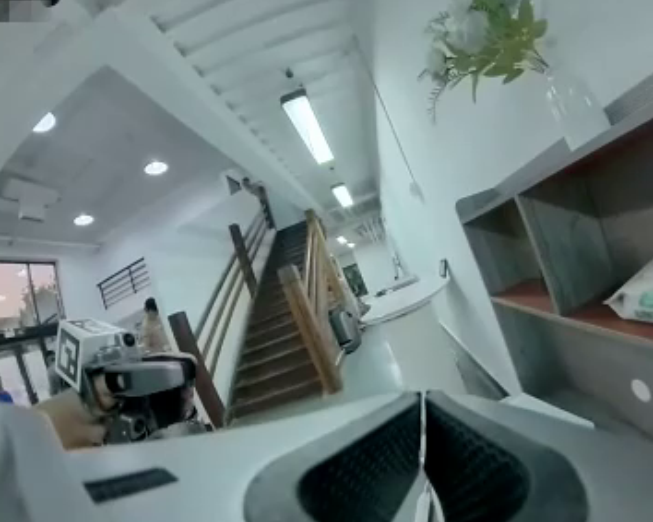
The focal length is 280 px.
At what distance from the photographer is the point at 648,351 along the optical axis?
24.0 centimetres

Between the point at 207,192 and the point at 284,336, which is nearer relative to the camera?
the point at 284,336

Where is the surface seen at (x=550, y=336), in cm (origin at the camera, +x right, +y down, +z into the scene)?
(57.4, 21.3, 56.1)

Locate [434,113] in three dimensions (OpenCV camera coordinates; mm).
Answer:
(363, -546, 884)

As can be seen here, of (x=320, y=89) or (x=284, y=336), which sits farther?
(x=284, y=336)

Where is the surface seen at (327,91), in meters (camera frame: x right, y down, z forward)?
(-0.067, -1.508, 2.319)

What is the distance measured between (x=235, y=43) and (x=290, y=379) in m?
3.102

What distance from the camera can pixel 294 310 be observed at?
272.8 centimetres

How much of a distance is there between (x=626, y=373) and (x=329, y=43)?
2.410 metres

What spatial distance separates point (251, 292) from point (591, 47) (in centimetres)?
509.6

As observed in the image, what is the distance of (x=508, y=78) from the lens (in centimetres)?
27.7

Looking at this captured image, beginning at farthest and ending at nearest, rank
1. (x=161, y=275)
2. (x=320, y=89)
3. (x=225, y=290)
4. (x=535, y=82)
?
(x=225, y=290), (x=161, y=275), (x=320, y=89), (x=535, y=82)

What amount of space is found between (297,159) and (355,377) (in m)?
2.690

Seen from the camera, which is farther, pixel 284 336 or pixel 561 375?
pixel 284 336

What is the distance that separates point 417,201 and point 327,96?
1.441 m

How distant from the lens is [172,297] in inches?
130.43

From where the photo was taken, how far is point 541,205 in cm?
32.3

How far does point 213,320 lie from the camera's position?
377.8 cm

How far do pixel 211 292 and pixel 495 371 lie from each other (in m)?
3.754

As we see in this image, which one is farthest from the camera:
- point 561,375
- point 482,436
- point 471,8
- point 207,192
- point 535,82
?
point 207,192

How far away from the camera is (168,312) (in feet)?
10.360

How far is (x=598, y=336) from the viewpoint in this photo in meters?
0.370

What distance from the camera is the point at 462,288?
142.9cm
